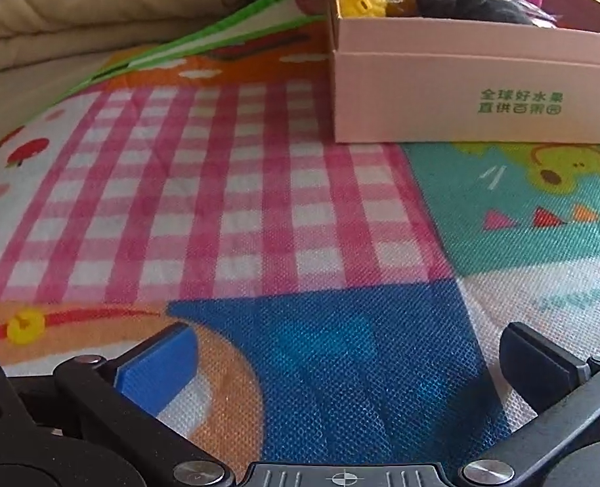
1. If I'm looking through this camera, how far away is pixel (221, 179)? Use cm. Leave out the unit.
23.2
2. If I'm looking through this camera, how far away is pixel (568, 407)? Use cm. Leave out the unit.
7.3
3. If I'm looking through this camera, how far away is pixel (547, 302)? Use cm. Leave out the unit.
16.2
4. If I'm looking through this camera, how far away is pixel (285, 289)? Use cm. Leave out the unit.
17.7
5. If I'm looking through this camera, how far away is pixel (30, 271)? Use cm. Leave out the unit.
18.6
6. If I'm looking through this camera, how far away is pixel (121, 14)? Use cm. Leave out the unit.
56.4
